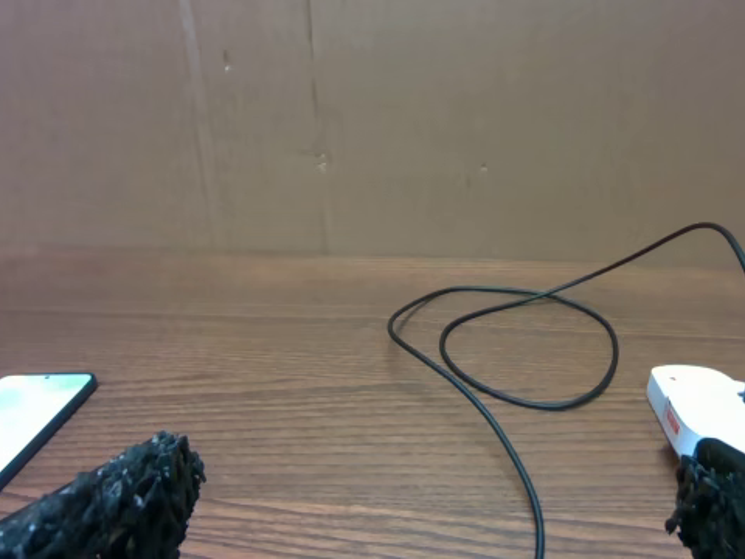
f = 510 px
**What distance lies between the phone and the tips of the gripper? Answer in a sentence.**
I estimate 405mm.

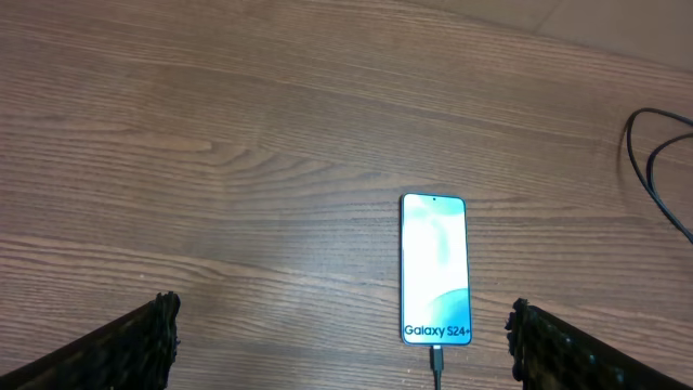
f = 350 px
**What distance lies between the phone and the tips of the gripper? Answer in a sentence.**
I estimate 295mm.

